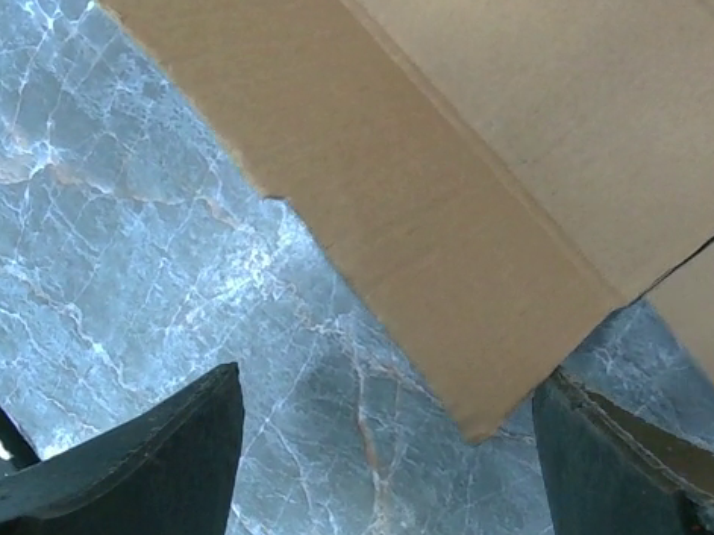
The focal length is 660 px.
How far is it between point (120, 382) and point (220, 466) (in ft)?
0.245

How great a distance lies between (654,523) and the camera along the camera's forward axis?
0.077 meters

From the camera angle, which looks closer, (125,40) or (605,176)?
(605,176)

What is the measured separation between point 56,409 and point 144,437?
0.371ft

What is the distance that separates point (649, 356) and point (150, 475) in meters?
0.118

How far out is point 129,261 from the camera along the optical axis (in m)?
0.190

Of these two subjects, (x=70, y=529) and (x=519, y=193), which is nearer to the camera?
(x=70, y=529)

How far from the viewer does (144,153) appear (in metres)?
0.189

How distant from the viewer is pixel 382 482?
0.170 metres

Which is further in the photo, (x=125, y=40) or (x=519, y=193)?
(x=125, y=40)

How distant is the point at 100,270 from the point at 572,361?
133 mm

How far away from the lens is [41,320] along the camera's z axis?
0.646 ft

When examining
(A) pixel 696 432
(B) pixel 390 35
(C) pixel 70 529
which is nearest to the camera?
(C) pixel 70 529

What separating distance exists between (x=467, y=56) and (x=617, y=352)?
82 mm

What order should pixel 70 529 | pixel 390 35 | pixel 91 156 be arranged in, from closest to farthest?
pixel 70 529, pixel 390 35, pixel 91 156

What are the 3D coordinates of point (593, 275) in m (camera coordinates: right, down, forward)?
(0.058, 0.002, 0.157)

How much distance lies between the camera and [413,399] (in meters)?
0.168

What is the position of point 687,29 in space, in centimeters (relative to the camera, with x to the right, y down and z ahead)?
(7.8, -5.6, 15.3)

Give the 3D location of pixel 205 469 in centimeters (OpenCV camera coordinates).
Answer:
(-2.7, 3.6, 11.7)

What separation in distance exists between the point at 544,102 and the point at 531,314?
5.2 centimetres

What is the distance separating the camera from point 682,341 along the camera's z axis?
0.498 feet

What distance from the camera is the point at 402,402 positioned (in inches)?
6.65

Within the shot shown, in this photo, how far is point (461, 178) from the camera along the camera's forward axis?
161 mm
